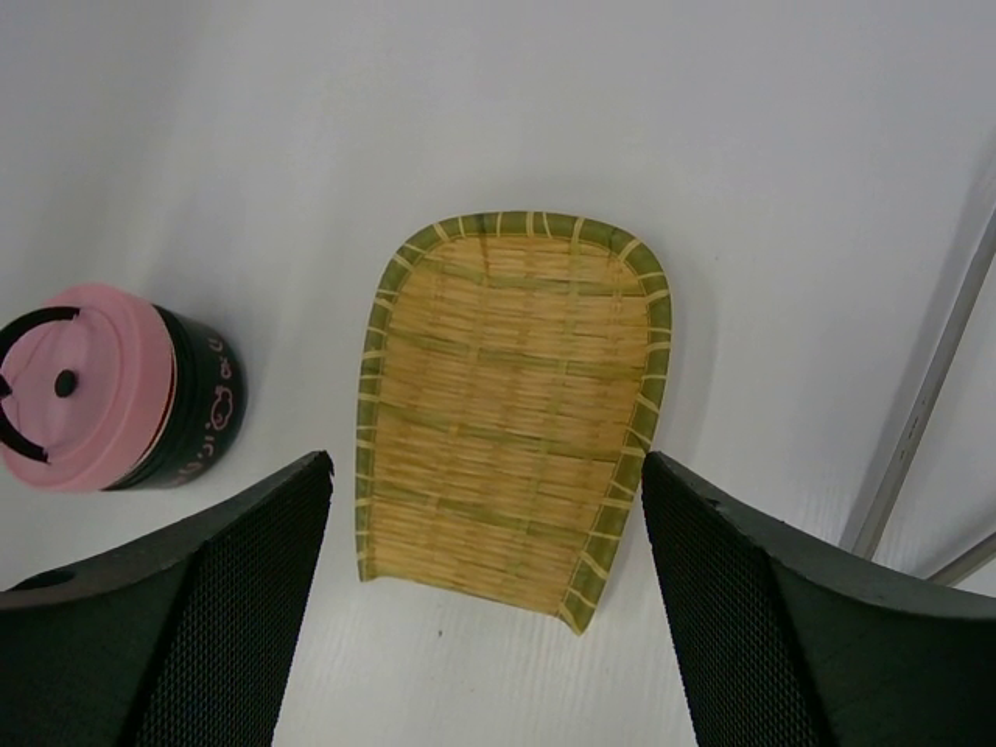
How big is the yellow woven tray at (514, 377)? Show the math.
Actual size ≈ 20.7 cm
Opposite edges: (458, 590), (551, 214)
Size in the image = √((551 - 458)² + (590 - 214)²) = 387 px
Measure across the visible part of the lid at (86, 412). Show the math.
Actual size ≈ 12.0 cm
Opposite edges: (86, 285), (86, 490)
Size in the image = 490 - 285 = 205 px
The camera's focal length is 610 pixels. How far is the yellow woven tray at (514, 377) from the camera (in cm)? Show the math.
Depth = focal length × actual size / size in the image = 610 × 20.7 / 387 = 32.6 cm
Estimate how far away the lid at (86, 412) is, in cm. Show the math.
Depth = focal length × actual size / size in the image = 610 × 12.0 / 205 = 35.7 cm
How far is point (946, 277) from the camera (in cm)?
30.2
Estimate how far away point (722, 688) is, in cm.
9.7
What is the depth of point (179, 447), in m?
0.359
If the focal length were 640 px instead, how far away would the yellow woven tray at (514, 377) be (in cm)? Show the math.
Depth = focal length × actual size / size in the image = 640 × 20.7 / 387 = 34.2 cm
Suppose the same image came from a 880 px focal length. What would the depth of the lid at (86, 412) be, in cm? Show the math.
Depth = focal length × actual size / size in the image = 880 × 12.0 / 205 = 51.5 cm
